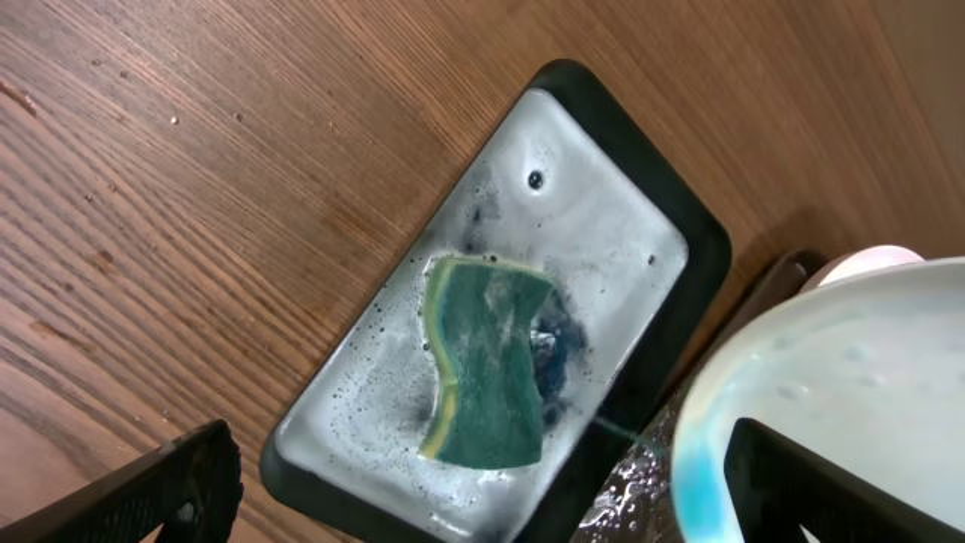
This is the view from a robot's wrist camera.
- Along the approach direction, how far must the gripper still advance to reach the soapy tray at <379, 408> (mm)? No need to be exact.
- 141 mm
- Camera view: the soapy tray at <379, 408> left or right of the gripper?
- left
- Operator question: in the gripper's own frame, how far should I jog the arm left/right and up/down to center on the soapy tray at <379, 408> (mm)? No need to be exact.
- 58 mm left and 115 mm down
